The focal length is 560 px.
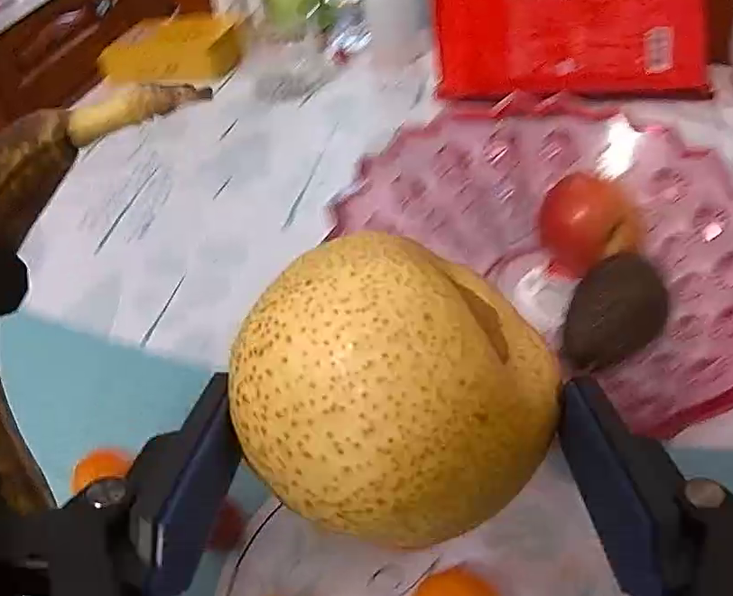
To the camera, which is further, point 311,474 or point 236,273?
point 236,273

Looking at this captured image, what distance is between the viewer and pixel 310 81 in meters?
0.545

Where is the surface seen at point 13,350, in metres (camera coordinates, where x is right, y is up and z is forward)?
(-0.272, -0.048, 0.363)

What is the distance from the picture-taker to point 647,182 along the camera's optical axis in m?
0.350

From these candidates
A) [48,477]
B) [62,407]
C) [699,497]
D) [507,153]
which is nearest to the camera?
[699,497]

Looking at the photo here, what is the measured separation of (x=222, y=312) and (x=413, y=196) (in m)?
0.151

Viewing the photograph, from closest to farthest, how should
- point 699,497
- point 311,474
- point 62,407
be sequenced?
1. point 699,497
2. point 311,474
3. point 62,407

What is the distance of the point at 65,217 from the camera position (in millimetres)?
461

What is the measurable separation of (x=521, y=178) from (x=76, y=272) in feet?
1.180

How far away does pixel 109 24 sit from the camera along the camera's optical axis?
1429 millimetres

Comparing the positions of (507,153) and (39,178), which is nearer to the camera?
(39,178)

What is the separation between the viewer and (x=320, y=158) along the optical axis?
1.538 ft

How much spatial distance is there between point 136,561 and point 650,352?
29.2cm

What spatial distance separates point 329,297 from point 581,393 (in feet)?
0.178

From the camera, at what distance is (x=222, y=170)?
1.560 feet

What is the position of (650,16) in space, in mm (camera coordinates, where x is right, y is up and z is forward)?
(266, 259, 418)

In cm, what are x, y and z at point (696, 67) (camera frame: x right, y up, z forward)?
(32.7, 22.2, 44.1)

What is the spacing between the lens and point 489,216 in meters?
0.377

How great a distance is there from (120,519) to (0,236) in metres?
0.105

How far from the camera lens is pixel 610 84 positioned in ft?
1.494

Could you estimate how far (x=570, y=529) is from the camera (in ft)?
0.817

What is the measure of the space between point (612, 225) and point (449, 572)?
21.9 centimetres

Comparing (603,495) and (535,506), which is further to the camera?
(535,506)
